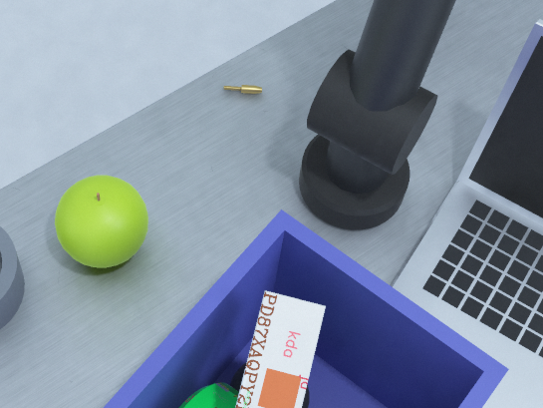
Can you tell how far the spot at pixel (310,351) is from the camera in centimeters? 69.4 cm.
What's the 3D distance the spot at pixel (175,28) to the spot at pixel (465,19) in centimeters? 89.9 cm.
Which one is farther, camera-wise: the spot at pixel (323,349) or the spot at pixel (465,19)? The spot at pixel (465,19).
